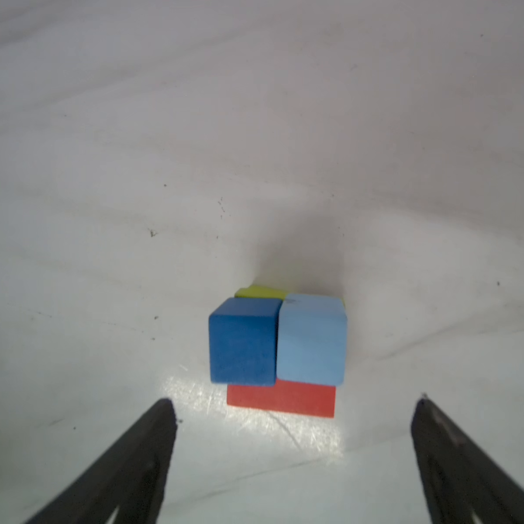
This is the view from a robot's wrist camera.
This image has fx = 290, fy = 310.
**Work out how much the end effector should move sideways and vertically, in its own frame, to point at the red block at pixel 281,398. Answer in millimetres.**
Go 4mm to the left and 54mm down.

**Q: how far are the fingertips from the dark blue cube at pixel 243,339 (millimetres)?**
Something like 42mm.

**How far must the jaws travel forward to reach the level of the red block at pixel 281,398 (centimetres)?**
4.7cm in the pointing direction.

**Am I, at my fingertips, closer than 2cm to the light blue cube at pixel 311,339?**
no

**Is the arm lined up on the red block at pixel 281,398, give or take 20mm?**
no

